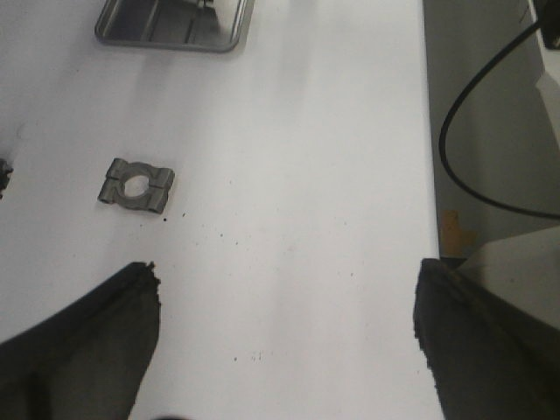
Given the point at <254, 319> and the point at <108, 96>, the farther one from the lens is the point at <108, 96>.
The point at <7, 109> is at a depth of 40.0 cm.
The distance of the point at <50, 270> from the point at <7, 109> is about 17.2 cm.
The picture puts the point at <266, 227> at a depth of 33.9 cm.
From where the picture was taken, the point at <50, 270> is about 32.9 cm away.
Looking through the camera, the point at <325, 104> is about 39.2 cm away.
